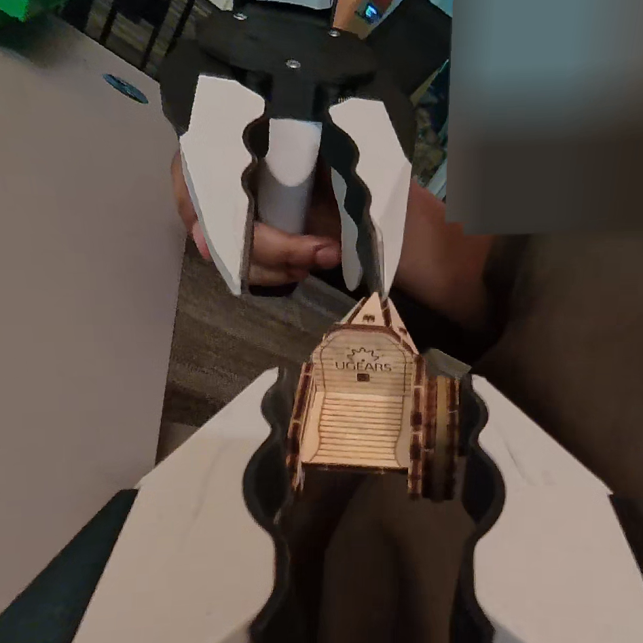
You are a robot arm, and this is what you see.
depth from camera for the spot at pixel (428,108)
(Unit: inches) The camera is 163.8in from the spot at pixel (428,108).
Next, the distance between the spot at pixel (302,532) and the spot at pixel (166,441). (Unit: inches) I get 3.1in.
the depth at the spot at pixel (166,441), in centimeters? The spot at pixel (166,441) sits about 22.0cm away.
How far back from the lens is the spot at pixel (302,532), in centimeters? It's about 24.8cm away.
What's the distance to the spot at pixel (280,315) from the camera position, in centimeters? Estimated at 139.1cm.
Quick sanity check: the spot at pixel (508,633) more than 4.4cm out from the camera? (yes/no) yes
